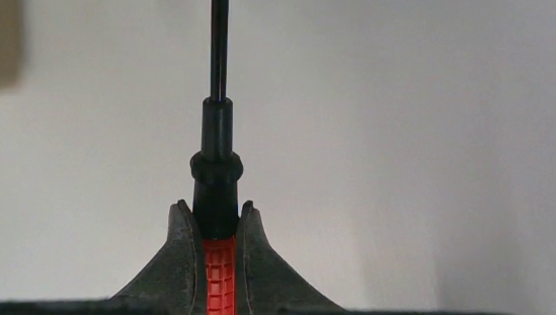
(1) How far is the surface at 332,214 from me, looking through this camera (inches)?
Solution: Approx. 11.3 in.
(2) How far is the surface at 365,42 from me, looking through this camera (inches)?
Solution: Approx. 10.3 in.
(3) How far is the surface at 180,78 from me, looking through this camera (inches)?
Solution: Approx. 11.1 in.
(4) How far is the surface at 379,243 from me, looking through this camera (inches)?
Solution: Approx. 11.3 in.
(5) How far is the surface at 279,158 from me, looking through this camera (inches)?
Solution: Approx. 11.2 in.
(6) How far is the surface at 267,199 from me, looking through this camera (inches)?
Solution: Approx. 11.5 in.
